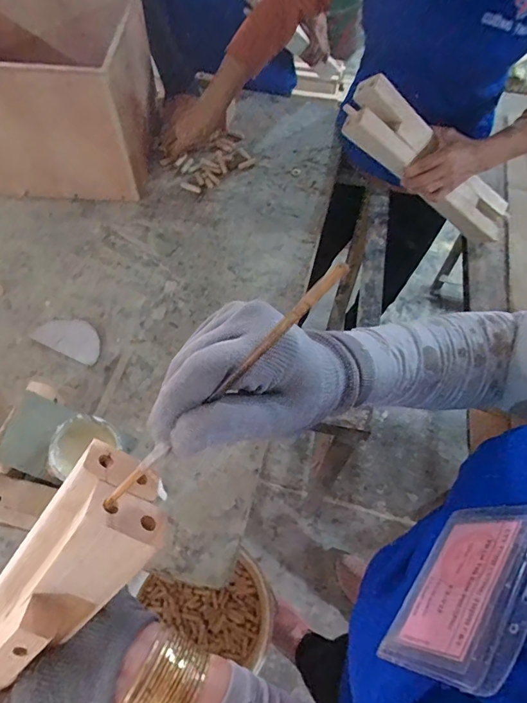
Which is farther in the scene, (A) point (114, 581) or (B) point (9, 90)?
(B) point (9, 90)

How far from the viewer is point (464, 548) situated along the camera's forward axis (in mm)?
254

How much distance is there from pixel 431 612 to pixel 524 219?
0.939m

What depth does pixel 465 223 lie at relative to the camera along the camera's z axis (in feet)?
2.839

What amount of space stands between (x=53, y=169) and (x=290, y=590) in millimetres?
1169

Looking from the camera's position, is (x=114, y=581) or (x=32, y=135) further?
(x=32, y=135)

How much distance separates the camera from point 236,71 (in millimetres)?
848

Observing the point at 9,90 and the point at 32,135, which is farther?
the point at 32,135

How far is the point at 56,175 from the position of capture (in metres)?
0.816

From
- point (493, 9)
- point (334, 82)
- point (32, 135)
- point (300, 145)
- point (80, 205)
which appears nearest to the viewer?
point (493, 9)

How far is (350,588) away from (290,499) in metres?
0.284

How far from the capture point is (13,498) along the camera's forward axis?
54.1cm

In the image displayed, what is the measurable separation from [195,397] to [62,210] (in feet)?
2.572

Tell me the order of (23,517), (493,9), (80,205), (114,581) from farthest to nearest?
(80,205) > (493,9) > (23,517) > (114,581)

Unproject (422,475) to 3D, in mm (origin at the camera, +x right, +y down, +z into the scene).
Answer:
(507, 396, 1430)

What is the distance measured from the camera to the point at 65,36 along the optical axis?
0.852 m

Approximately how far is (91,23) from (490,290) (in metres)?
0.921

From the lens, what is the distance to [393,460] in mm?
1422

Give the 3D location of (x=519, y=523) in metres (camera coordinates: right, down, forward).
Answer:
(0.135, 0.090, 0.236)

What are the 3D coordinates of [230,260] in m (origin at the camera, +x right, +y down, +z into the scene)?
(-0.058, -0.159, 0.787)

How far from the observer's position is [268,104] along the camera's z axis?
3.268 feet

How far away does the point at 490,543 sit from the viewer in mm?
241

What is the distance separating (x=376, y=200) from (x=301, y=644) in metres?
1.051
